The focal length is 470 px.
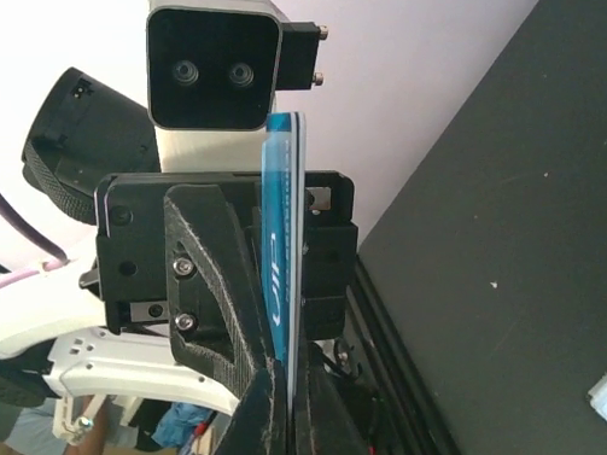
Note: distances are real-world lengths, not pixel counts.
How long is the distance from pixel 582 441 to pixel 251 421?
335mm

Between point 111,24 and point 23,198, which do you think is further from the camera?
point 23,198

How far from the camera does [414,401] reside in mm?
469

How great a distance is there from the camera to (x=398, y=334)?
1.758 feet

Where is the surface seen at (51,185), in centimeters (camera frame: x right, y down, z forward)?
(-13.6, -2.3, 24.6)

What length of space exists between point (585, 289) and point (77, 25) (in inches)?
23.62

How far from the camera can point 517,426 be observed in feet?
1.193

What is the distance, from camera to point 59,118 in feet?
0.720

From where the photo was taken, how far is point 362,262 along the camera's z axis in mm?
672

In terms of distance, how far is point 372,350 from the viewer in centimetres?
55.0

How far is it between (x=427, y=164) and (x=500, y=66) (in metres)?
0.145

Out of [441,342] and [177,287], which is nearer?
[177,287]

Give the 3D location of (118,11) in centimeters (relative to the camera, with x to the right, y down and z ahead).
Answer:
(-22.4, -26.2, 55.6)

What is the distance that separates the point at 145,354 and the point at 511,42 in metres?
0.554

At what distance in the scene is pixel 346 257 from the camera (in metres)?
0.198

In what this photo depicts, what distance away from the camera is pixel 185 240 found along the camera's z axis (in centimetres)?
14.6

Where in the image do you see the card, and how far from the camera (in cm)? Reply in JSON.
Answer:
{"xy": [282, 238], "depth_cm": 10.2}

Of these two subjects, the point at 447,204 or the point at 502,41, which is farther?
the point at 502,41
